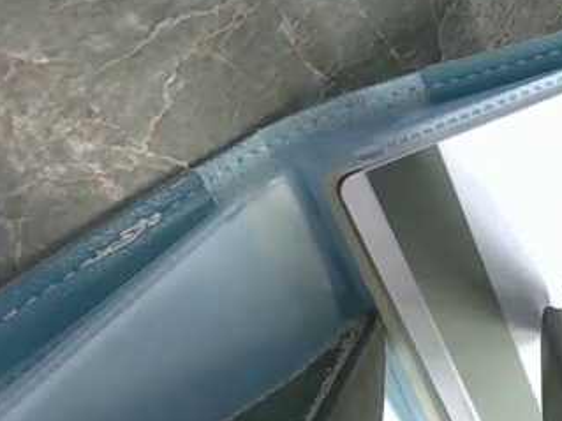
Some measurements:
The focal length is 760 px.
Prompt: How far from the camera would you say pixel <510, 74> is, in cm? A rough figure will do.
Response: 13 centimetres

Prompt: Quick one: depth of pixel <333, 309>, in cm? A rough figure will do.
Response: 14 centimetres

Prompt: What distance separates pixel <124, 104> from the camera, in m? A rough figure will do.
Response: 0.12 metres

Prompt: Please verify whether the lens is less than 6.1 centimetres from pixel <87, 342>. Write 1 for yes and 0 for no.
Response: 0

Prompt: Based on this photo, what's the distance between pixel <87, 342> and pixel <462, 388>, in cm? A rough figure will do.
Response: 7 centimetres

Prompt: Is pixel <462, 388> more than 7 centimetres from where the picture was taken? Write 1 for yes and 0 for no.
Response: 1

